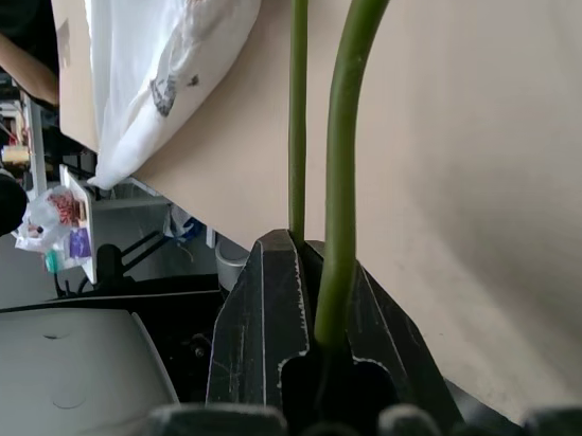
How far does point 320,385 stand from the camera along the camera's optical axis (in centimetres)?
6.2

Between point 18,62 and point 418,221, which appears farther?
point 18,62

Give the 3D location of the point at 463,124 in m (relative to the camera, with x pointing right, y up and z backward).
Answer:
(0.046, 0.025, -0.114)

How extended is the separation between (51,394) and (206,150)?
0.176m

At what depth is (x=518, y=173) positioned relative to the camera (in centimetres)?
10.5

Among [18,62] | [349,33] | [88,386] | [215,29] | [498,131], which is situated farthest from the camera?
[18,62]

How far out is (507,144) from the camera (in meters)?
0.106

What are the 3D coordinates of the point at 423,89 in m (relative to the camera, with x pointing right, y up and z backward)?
(0.038, 0.037, -0.121)

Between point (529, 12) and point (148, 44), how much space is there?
0.230m

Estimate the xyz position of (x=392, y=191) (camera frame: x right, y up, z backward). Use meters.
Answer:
(0.032, 0.009, -0.135)

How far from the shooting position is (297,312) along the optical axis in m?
0.064

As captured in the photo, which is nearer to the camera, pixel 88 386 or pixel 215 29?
pixel 215 29

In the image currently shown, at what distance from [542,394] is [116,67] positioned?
0.333m

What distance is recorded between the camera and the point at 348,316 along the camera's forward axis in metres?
0.064

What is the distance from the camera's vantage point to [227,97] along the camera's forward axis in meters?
0.203

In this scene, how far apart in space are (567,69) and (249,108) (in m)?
0.124

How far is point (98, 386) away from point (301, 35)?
25.2 centimetres

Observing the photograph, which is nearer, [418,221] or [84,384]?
[418,221]

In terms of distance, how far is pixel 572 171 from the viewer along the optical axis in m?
0.096

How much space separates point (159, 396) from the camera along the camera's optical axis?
10.65 inches

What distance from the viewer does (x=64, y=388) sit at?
249 mm

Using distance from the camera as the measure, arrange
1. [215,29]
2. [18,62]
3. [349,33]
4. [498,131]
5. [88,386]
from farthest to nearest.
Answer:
[18,62]
[88,386]
[215,29]
[498,131]
[349,33]
